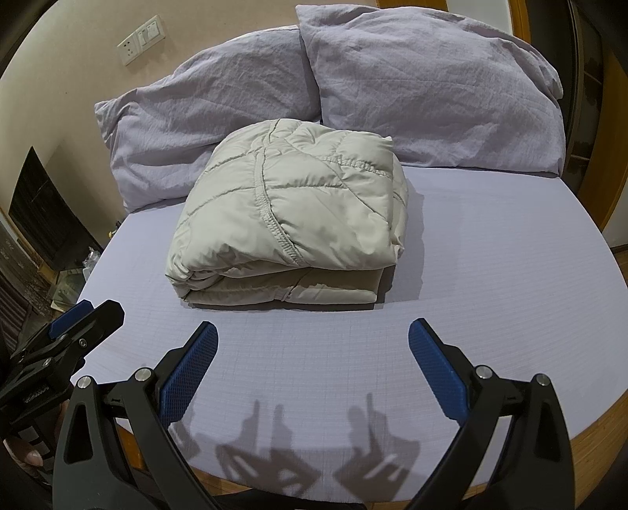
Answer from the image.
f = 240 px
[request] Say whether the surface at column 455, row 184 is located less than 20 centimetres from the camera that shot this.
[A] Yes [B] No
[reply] [B] No
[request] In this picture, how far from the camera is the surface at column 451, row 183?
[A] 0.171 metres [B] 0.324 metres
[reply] [B] 0.324 metres
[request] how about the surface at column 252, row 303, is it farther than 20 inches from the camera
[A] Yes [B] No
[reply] [B] No
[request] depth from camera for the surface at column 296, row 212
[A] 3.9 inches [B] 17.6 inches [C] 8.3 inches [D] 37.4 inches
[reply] [C] 8.3 inches
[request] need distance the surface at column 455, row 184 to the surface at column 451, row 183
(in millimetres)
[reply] 7 millimetres
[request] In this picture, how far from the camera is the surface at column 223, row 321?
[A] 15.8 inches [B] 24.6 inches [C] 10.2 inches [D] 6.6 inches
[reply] [C] 10.2 inches
